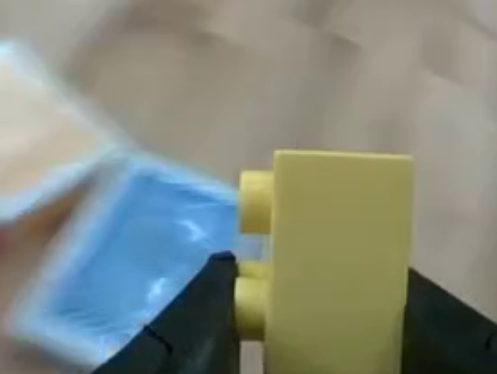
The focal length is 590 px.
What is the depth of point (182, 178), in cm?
24.7
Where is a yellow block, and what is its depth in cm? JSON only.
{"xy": [327, 295], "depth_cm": 8.6}
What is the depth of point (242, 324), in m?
0.087
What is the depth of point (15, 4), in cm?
32.8
